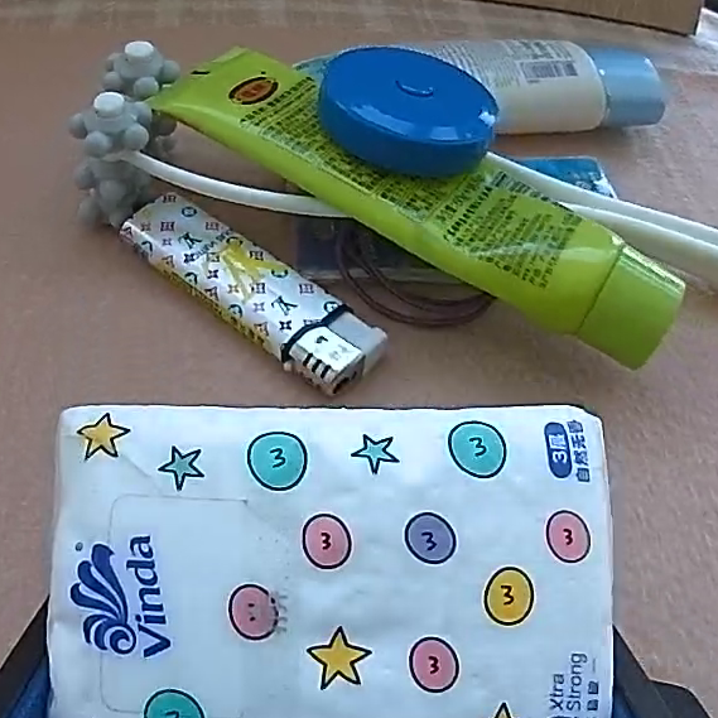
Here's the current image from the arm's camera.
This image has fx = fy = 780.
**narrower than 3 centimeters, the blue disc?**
No.

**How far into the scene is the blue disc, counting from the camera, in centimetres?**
The blue disc sits about 19.2 centimeters away.

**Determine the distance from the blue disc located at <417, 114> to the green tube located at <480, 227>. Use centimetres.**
~3.4 centimeters

